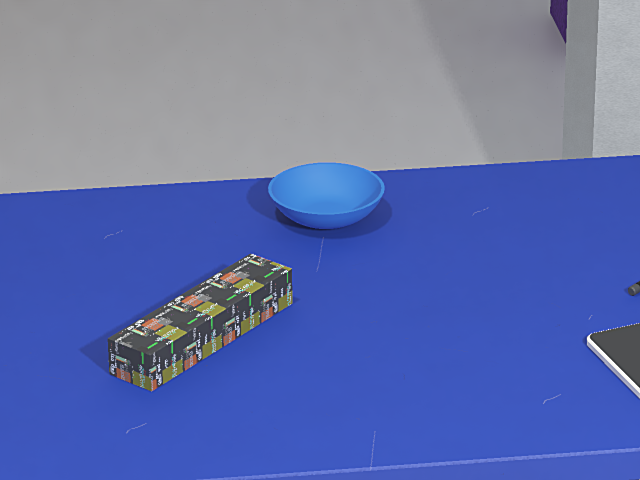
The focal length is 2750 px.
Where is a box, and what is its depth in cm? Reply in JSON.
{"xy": [199, 322], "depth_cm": 228.1}
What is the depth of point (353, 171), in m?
2.552
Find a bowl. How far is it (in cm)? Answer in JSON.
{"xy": [326, 194], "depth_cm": 255.3}
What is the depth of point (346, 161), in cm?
450.7
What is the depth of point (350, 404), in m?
2.232
